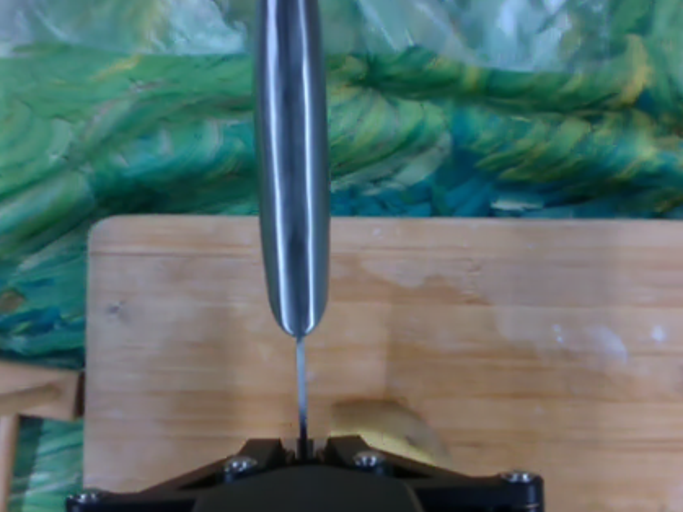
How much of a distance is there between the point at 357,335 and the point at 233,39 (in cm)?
15.0

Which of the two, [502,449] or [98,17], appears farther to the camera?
[98,17]

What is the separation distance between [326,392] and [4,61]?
0.721ft

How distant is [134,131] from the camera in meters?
0.334

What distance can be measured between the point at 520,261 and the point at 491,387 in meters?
0.057

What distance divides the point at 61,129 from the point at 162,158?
6.0 centimetres

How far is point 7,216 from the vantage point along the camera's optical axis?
1.114ft

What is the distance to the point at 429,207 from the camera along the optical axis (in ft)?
1.140

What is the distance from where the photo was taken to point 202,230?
1.086 ft

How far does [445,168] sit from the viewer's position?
1.109 feet

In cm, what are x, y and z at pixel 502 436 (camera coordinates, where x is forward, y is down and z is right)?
(32.6, 7.9, 7.0)

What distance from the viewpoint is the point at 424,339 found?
0.328m

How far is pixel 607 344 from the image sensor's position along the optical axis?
0.329 m

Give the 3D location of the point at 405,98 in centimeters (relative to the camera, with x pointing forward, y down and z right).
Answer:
(32.9, -7.0, 2.8)

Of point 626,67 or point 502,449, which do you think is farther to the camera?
point 626,67

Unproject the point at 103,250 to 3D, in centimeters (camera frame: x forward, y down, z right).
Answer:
(33.0, -0.3, -10.8)

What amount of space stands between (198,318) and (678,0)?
0.267m

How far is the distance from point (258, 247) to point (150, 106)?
85mm

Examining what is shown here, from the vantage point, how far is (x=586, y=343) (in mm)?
329

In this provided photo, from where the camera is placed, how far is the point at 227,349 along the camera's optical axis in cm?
32.7
